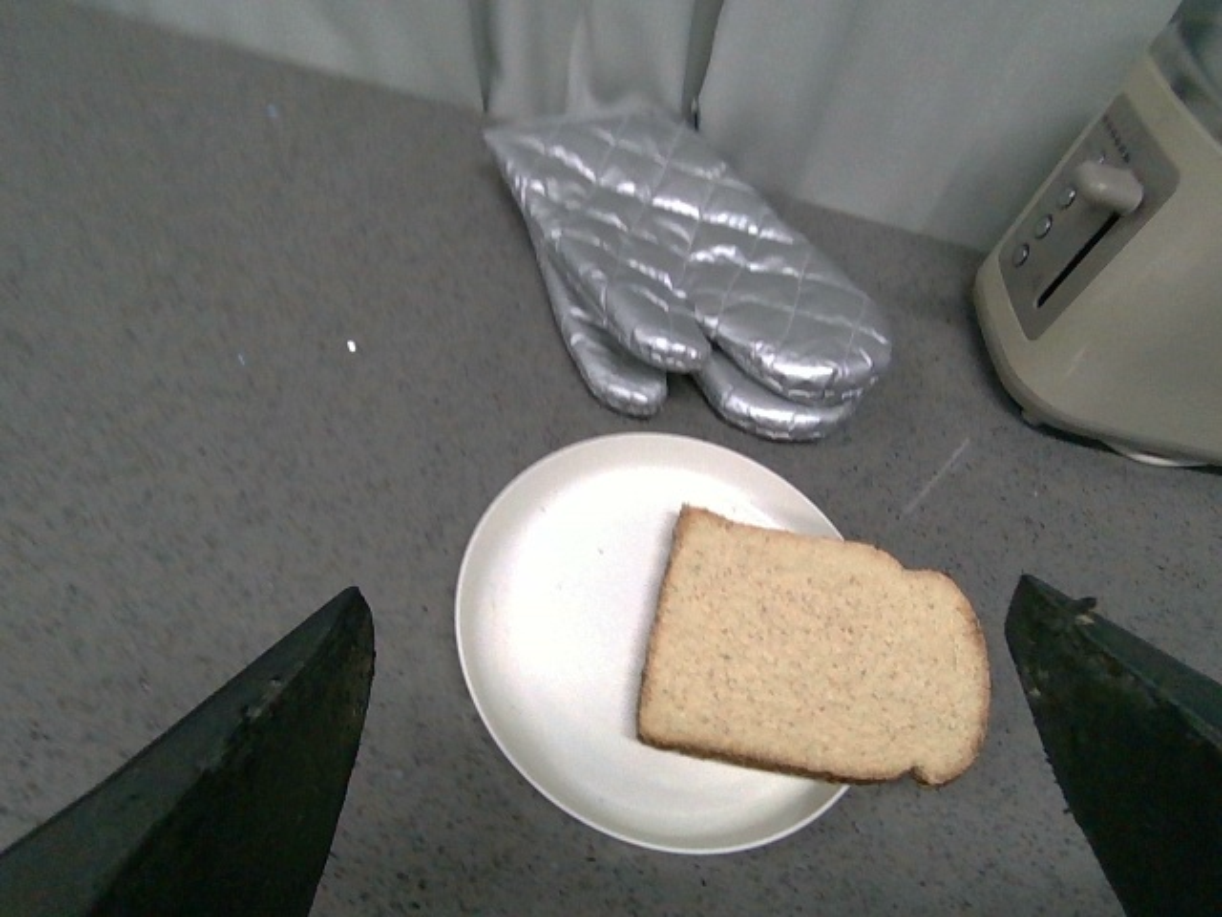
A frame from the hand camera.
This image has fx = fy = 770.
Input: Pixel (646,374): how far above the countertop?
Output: It's 0.7 inches up.
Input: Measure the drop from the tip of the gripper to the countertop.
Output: The drop is 8.3 inches.
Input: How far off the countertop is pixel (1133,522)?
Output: It's 0.0 inches up.
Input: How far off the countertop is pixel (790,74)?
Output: It's 3.6 inches up.
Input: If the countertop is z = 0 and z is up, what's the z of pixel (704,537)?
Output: It's 0.7 inches up.
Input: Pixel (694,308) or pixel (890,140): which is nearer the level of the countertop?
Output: It's pixel (694,308).
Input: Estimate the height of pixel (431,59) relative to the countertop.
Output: It's 1.1 inches up.
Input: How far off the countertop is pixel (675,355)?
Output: Its height is 1.7 inches.
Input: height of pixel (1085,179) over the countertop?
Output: It's 5.5 inches up.
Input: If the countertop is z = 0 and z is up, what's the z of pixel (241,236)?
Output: It's 0.0 inches up.
